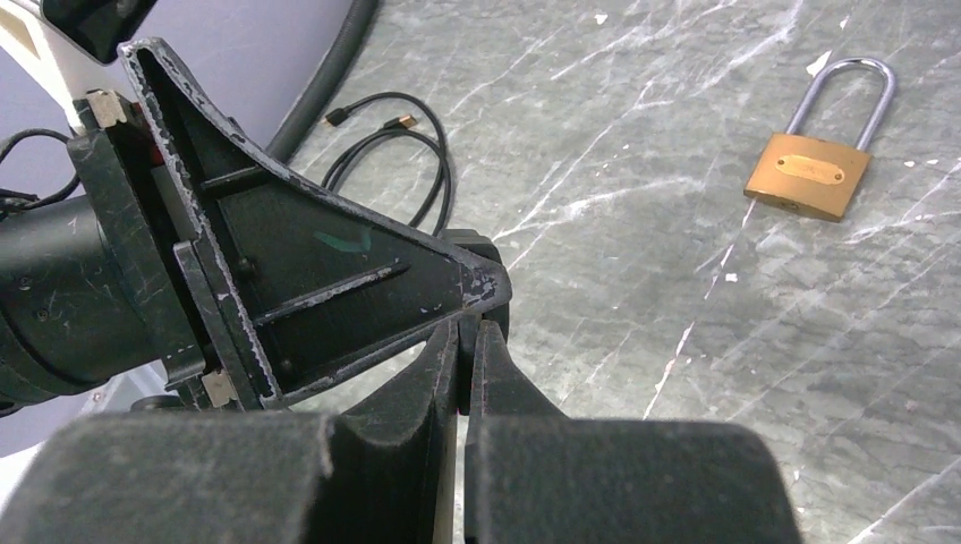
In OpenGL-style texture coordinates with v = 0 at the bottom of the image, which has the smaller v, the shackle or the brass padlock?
The brass padlock
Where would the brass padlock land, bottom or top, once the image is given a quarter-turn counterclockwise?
Top
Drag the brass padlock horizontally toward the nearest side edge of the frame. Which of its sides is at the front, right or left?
Right
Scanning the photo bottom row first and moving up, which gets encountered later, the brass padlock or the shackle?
The shackle
